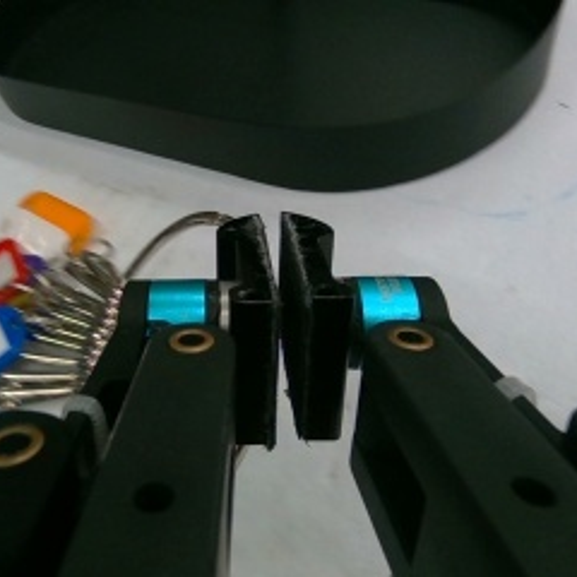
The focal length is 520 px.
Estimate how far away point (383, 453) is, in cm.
7.5
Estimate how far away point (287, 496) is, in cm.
13.6
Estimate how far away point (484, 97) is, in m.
0.164
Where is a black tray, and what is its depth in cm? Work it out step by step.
Position in the image: (316, 94)
Endpoints: (3, 94), (534, 94)
Size in the image = 534 − 3 = 531 px
Physical size ≈ 23.5 cm
Distance from the camera = focal length × physical size / size in the image = 520 × 23.5 / 531 = 23.0 cm
